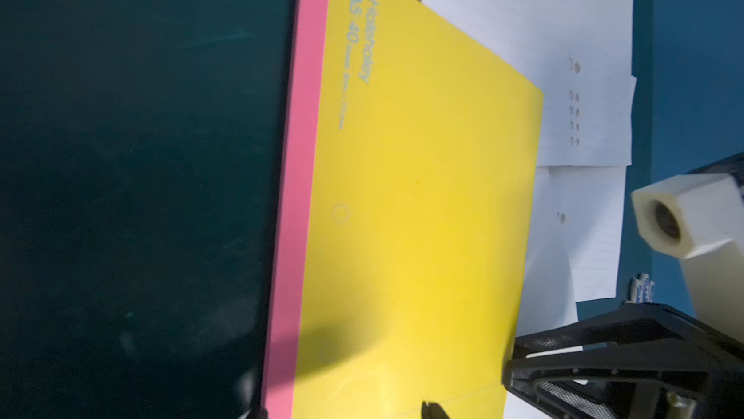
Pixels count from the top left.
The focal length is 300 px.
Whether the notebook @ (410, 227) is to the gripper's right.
Yep.
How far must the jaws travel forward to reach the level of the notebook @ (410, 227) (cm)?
Roughly 6cm.
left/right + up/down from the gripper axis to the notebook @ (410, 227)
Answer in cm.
Right by 3cm, up by 3cm.
